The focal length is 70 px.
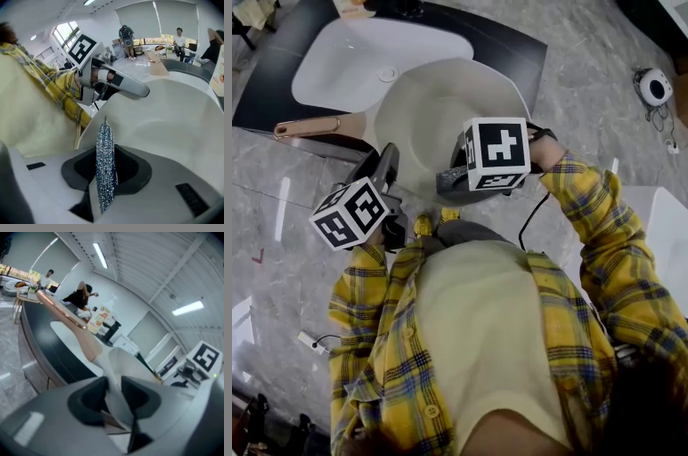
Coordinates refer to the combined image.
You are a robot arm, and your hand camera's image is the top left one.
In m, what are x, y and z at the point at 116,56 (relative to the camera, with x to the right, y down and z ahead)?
(0.263, -2.793, 2.734)

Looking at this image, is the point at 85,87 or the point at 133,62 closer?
the point at 85,87

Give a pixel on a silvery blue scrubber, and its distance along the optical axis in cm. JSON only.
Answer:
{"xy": [104, 162], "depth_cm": 6.8}

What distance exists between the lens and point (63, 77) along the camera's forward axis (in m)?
0.155

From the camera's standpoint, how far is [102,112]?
0.447ft

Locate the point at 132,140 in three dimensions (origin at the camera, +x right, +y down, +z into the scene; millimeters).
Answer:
(55, 75, 166)

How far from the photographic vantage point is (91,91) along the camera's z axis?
14.1 cm

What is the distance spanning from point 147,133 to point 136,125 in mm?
37

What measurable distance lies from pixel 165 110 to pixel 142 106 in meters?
0.062

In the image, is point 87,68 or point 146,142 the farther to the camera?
point 146,142

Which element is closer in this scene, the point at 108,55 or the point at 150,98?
the point at 108,55

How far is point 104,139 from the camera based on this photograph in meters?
0.088

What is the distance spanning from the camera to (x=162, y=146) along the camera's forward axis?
0.135 metres

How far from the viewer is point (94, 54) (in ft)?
0.318

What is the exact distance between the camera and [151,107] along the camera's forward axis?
0.510 ft

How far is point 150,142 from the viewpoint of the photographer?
0.494 feet

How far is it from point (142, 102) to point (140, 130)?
72mm

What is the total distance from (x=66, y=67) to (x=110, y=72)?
417.1 centimetres
